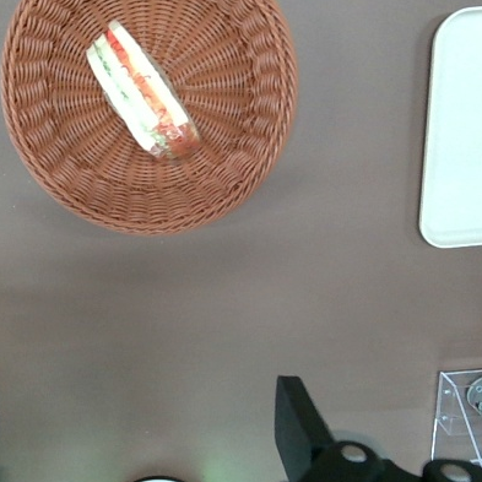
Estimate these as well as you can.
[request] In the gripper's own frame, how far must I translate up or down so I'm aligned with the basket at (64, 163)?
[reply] Up: 6.5 centimeters.
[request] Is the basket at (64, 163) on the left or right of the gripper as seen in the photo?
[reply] Left.
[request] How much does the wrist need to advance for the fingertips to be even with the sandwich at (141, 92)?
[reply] 27.8 centimeters.
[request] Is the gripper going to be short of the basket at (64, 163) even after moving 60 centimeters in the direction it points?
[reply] No.
